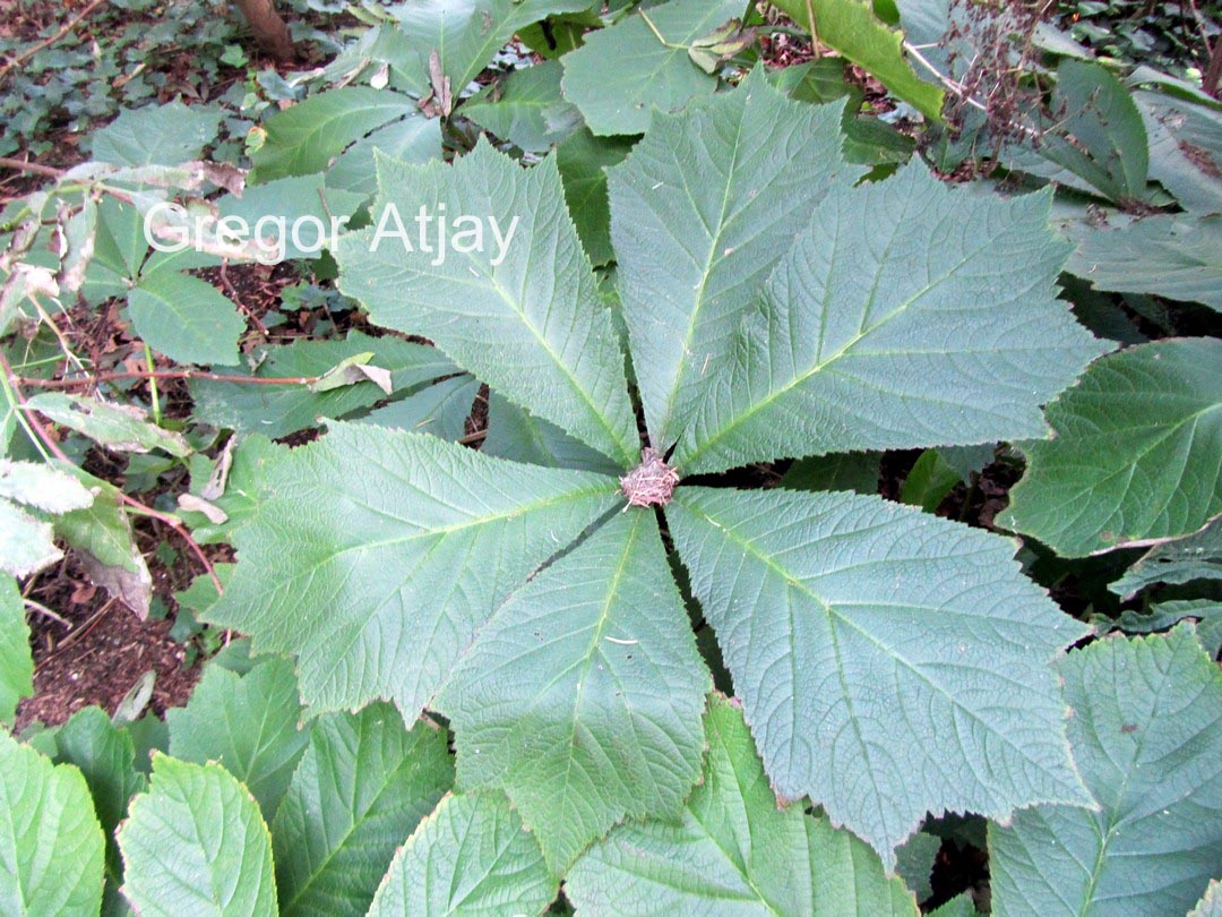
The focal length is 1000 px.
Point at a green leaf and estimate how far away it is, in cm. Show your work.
Position in the image: (897, 331)
Opposite edges: (681, 440), (1063, 260)
Span in the image = √((1063 − 681)² + (440 − 260)²) = 422 px
Physical span ≈ 20.9 cm
Depth = focal length × physical span ÷ span in the image = 1000 × 20.9 ÷ 422 = 49.5 cm
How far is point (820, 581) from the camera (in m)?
0.468
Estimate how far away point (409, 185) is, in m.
0.560
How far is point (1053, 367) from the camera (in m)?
0.472
